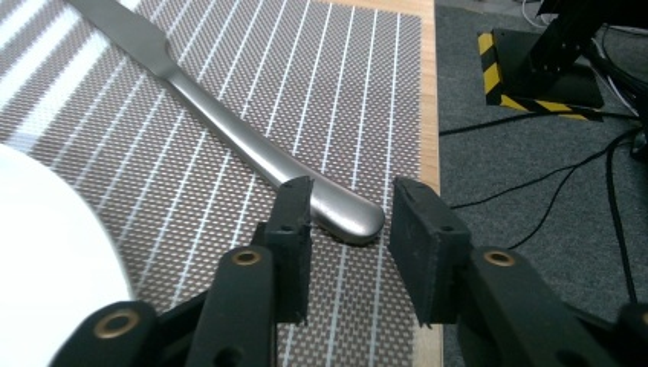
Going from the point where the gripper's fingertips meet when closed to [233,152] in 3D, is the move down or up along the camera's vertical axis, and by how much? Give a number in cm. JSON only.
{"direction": "up", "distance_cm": 1.9}

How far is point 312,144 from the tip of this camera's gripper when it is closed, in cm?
3.7

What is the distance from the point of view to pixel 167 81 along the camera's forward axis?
0.481 feet

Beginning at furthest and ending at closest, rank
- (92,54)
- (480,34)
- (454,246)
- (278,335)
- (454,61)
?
1. (480,34)
2. (454,61)
3. (92,54)
4. (278,335)
5. (454,246)

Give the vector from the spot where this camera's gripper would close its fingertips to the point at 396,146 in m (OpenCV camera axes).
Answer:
(0.022, -0.022, 0.028)

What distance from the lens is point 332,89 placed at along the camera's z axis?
0.505 ft

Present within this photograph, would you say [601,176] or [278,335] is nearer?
[278,335]

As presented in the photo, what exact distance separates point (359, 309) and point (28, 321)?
0.10m

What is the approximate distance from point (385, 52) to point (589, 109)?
3.663 ft

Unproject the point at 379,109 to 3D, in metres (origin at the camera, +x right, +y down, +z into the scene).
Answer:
(0.026, -0.033, 0.150)

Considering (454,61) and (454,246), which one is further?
(454,61)

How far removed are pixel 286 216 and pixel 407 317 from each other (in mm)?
60

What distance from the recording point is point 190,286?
0.11 m

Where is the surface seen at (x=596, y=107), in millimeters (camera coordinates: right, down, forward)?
(804, -221, 966)

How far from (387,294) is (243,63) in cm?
12.2

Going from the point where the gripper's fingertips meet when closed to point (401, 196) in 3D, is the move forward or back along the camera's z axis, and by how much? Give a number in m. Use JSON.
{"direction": "back", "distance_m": 0.025}

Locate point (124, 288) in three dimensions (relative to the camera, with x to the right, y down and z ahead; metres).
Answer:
(-0.053, 0.028, 0.088)

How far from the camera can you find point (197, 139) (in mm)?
136

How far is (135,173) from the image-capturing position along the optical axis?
127 millimetres

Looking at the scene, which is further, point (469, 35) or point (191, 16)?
point (469, 35)

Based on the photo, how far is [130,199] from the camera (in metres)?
0.12

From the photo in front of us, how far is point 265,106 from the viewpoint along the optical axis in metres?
0.15

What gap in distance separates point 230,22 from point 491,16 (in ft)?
4.20

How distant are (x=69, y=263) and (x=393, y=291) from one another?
100mm

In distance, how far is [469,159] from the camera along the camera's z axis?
86.6 cm

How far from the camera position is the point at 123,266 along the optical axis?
92 mm

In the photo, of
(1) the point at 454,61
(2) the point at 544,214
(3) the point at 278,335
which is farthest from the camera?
(1) the point at 454,61
